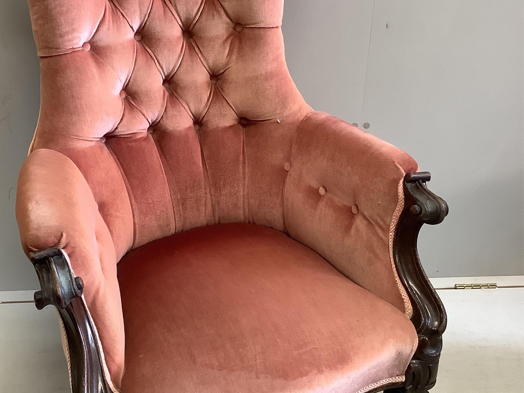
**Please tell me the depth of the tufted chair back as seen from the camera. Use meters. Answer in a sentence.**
The camera depth at the tufted chair back is 1.36 meters.

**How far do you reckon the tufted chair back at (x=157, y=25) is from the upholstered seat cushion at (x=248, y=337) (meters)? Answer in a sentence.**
The distance from the tufted chair back at (x=157, y=25) to the upholstered seat cushion at (x=248, y=337) is 0.65 meters.

